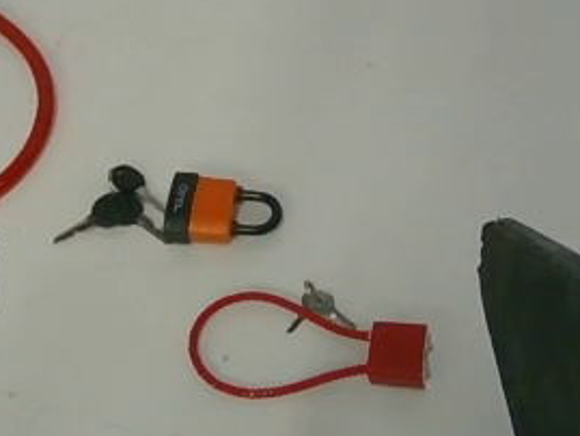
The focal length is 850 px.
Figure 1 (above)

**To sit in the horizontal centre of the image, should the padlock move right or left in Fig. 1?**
right

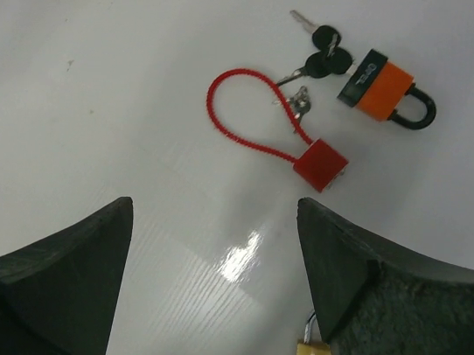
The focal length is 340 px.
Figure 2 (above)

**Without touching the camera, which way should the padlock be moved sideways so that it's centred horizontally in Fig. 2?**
left

